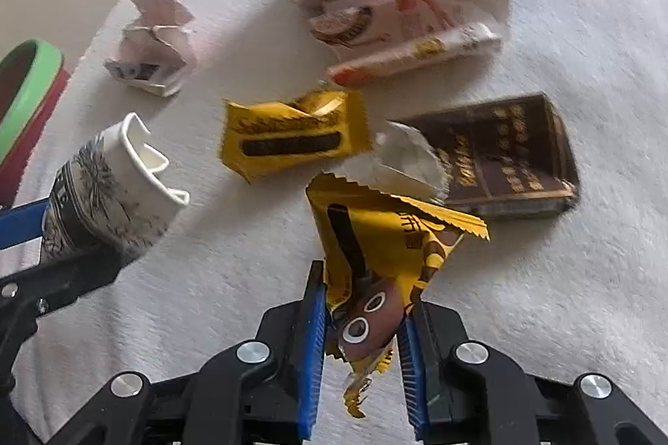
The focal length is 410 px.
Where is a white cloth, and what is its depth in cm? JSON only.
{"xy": [644, 286], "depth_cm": 14.0}
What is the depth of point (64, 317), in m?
0.21
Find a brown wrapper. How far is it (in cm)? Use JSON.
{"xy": [508, 154], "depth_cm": 16.6}
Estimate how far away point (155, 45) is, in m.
0.24
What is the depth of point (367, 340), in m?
0.09
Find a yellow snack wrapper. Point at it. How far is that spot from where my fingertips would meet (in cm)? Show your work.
Where the fingertips would meet: at (362, 288), depth ~ 12.9 cm
Yellow snack wrapper: at (325, 124), depth ~ 18.8 cm
Forward = object depth - fingertip depth = 18.8 - 12.9 = 5.9 cm
Right of the fingertips ~ -1.7 cm
Down from the fingertips ~ -6.0 cm
Distance = sqrt(forward**2 + right**2 + down**2) = sqrt(5.9**2 + (-1.7)**2 + (-6.0)**2) = 8.6 cm
